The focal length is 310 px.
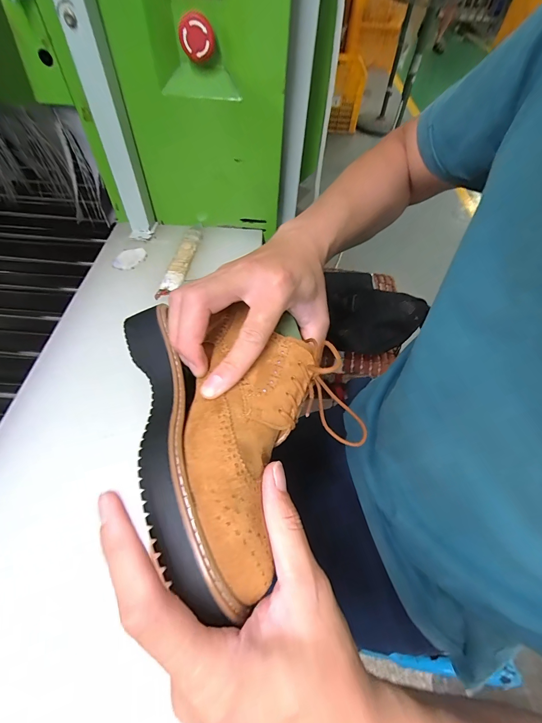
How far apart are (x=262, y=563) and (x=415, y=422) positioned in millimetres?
172

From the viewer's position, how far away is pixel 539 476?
185 millimetres

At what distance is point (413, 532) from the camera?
29.1 cm

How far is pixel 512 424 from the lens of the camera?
0.656ft

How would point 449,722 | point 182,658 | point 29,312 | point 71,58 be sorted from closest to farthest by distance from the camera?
1. point 182,658
2. point 449,722
3. point 71,58
4. point 29,312

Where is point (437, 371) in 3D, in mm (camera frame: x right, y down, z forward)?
(131, 8, 248)

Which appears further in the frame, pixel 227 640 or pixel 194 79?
pixel 194 79

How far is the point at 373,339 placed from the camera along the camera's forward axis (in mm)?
596

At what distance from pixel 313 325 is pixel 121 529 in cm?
20.0

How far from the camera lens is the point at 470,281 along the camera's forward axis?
0.228 m

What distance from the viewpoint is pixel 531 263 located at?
192 mm

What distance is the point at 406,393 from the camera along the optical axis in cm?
27.5

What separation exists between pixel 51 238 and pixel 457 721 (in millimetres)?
756

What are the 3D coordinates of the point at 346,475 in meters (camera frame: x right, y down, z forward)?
(0.086, 0.130, 0.361)

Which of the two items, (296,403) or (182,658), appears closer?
(182,658)

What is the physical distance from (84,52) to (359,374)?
0.608 metres

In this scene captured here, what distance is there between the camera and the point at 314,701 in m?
0.140

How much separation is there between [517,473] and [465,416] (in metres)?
0.046

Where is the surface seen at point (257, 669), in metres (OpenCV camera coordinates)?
(-0.006, 0.137, 0.141)

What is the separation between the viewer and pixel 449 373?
0.239 meters

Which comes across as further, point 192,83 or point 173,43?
point 173,43

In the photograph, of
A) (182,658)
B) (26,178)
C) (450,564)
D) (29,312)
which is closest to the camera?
(182,658)

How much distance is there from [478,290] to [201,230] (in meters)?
0.402
